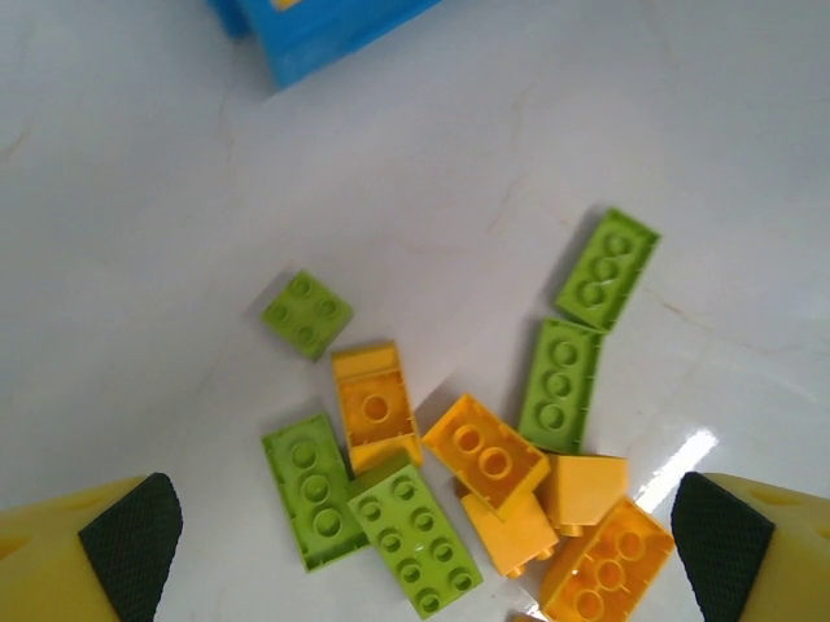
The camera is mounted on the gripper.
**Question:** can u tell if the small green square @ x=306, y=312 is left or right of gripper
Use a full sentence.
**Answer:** Aligning the TCP with the small green square @ x=306, y=312 requires a shift to the left.

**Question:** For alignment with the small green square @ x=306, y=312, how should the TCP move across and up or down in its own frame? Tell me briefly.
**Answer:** You'd move 2.1 inches left and 1.3 inches down.

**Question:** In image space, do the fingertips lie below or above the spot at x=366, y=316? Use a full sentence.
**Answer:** The fingertips appear below the spot at x=366, y=316 in the photo.

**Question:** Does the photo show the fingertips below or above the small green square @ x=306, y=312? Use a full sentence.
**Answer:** The fingertips appear below the small green square @ x=306, y=312 in the photo.

